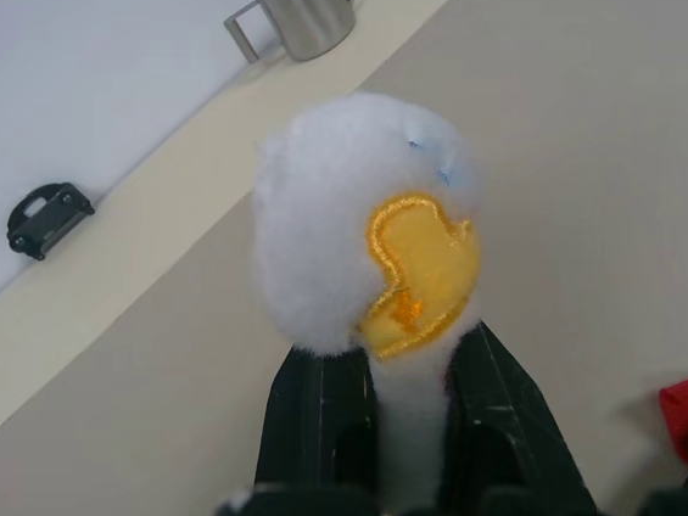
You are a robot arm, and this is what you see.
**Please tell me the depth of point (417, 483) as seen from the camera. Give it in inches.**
2.7 inches.

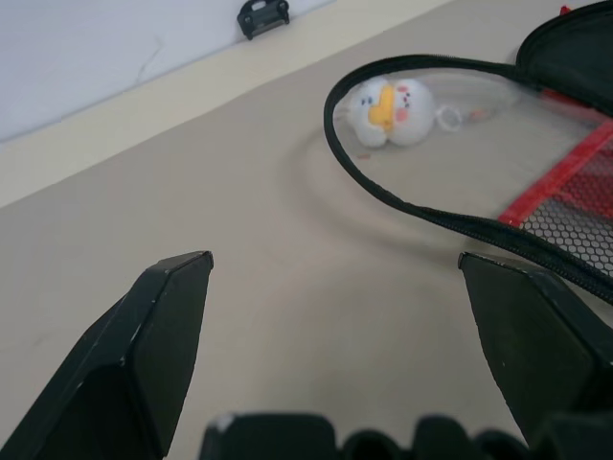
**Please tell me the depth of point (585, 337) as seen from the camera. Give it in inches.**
2.4 inches.

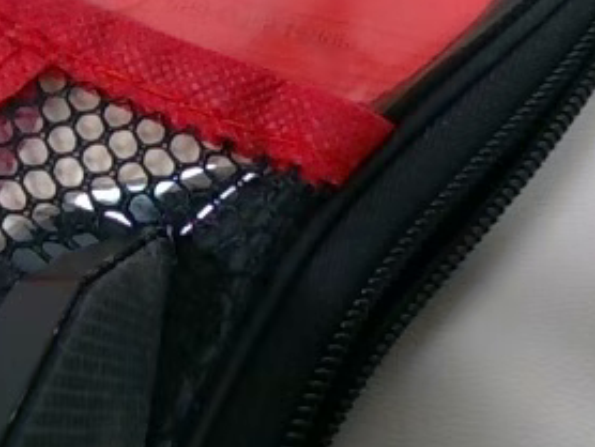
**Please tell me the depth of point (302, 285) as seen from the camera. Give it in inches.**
3.9 inches.

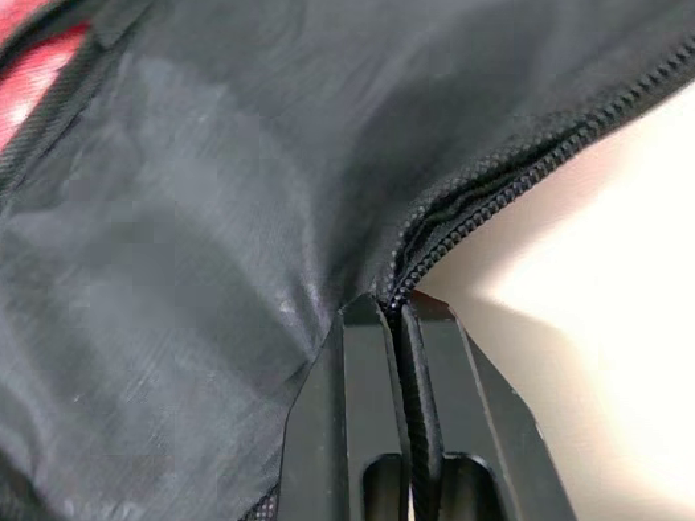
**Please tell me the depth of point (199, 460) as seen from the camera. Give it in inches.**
3.8 inches.

